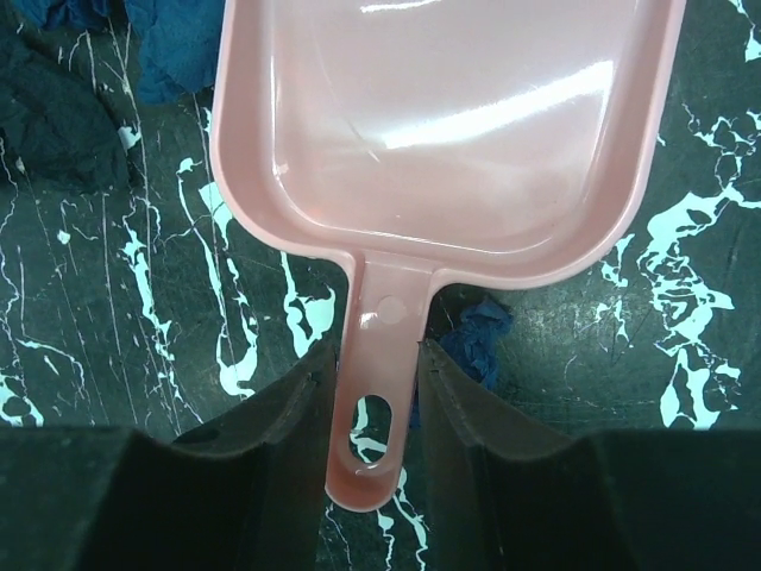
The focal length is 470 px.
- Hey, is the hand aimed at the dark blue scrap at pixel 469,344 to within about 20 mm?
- No.
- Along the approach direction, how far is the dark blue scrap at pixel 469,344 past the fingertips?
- 12 mm.
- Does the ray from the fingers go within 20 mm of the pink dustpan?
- No.
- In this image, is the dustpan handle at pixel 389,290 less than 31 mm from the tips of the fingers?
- Yes.
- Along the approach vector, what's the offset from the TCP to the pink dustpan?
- 66 mm.
